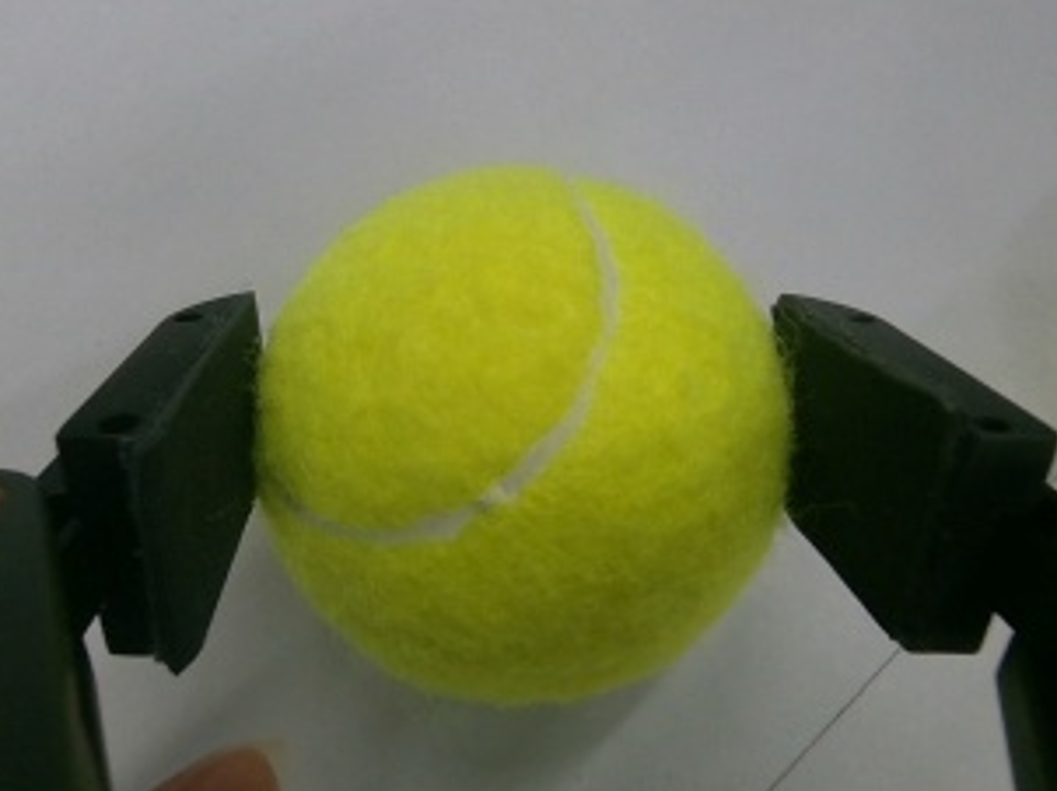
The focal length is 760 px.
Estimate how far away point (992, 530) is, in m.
0.077
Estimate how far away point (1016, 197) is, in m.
0.164
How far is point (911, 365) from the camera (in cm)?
8.5
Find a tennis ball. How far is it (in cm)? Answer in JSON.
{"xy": [523, 404], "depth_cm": 7.0}
